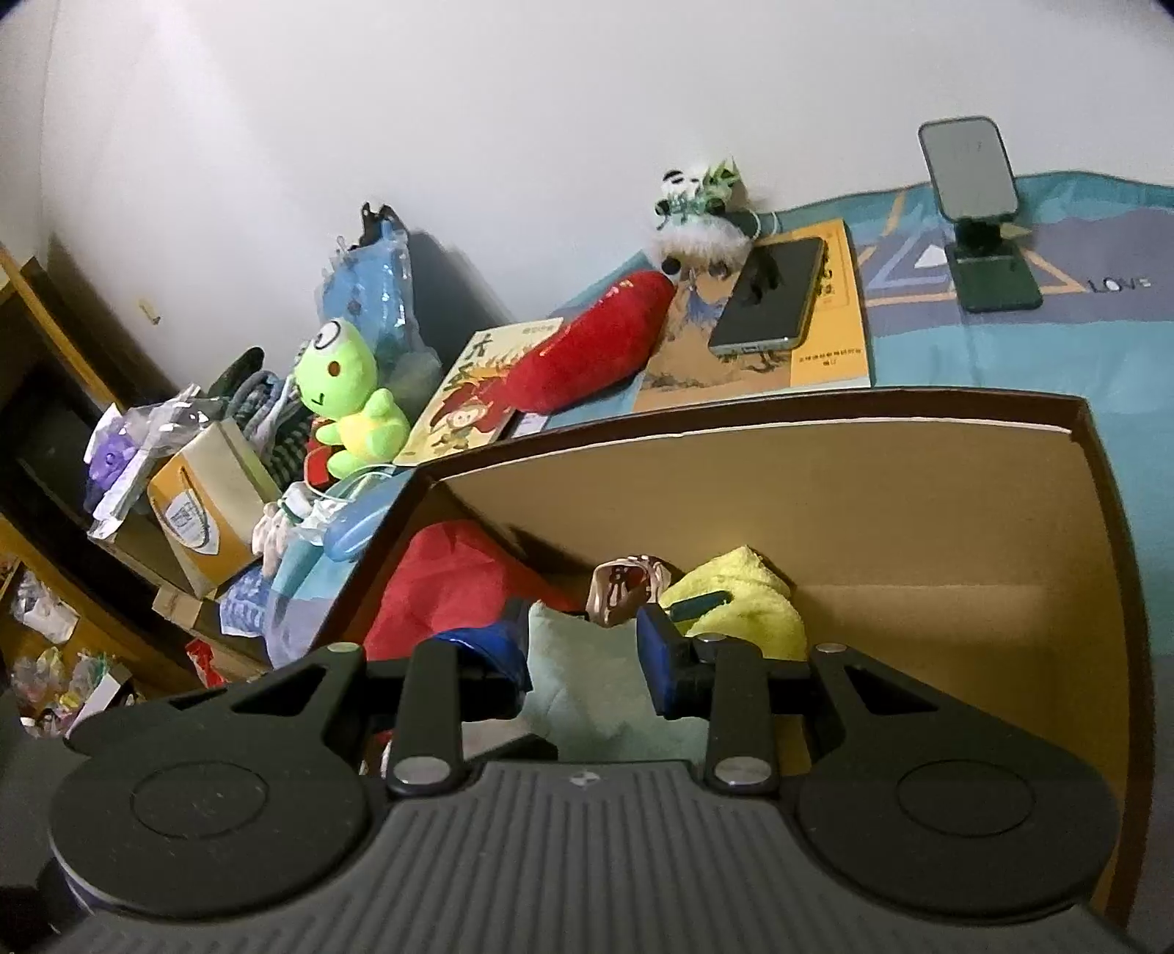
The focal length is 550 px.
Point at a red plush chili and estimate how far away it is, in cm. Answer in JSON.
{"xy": [588, 346], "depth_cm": 45.5}
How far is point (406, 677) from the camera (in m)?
0.079
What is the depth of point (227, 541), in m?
0.632
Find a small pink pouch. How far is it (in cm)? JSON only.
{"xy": [624, 586], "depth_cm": 28.1}
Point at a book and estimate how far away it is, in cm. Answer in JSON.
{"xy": [841, 312], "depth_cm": 36.9}
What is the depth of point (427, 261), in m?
0.703
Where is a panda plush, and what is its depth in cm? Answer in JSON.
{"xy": [697, 212], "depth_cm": 46.1}
